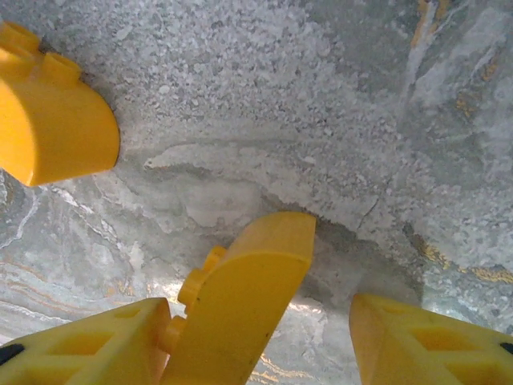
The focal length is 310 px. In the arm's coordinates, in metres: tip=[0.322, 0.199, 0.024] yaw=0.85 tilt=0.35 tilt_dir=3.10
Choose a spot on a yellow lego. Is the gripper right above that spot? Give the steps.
Yellow lego: at (59, 134)
Spot straight below the gripper: (261, 311)
Error right in the image ≈ -0.046 m
Error up in the image ≈ 0.053 m
Image right, in the arm's axes = (cos(yaw), sin(yaw)) = (cos(0.85), sin(0.85)) = (0.660, 0.751)
Image up, in the arm's axes = (-sin(yaw), cos(yaw)) = (-0.751, 0.660)
Move = error right × image right + error up × image up = -0.046 × (0.660, 0.751) + 0.053 × (-0.751, 0.660) = (-0.070, 0.000) m
New position = tip + move = (0.322, 0.199) + (-0.070, 0.000) = (0.252, 0.199) m
Distance to move = √((-0.070)² + 0.000²) = 0.070 m
Lined up (within 0.02 m)? 0.070 ≥ 0.02, so no
